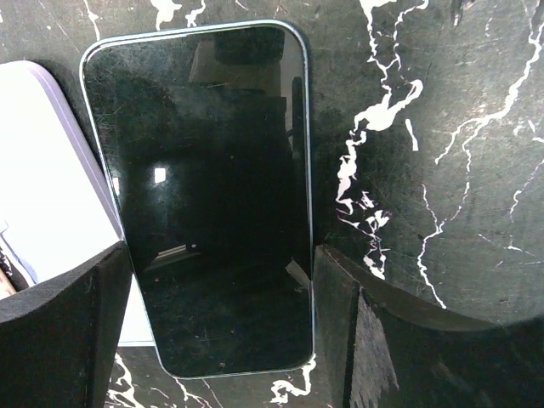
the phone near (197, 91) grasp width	7.0 cm
